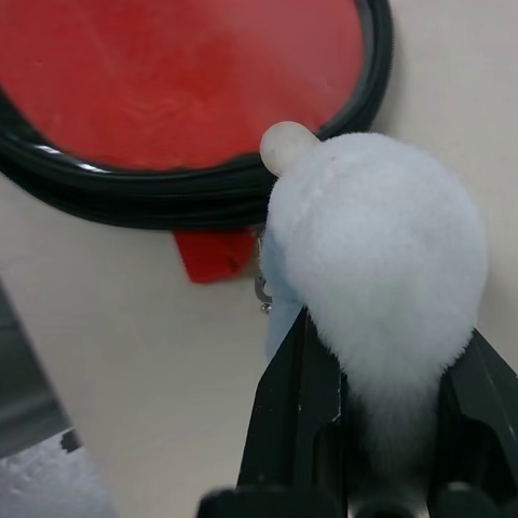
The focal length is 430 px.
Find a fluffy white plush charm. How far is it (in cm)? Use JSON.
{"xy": [376, 229], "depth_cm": 6.2}
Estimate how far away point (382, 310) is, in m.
0.061
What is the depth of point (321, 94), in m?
0.167
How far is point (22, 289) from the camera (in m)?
0.141
